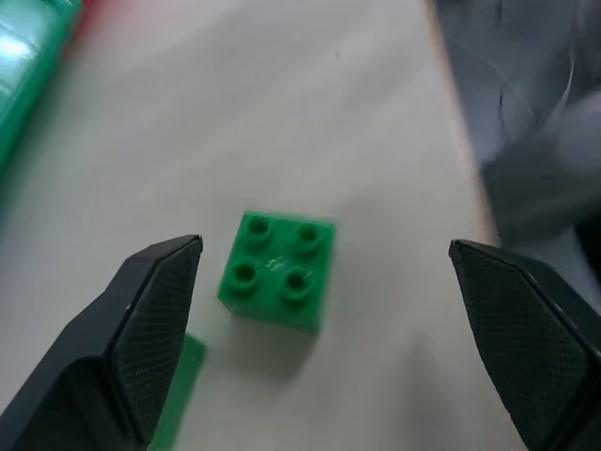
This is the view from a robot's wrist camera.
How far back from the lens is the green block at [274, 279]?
About 120 mm
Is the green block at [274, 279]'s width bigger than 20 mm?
Yes
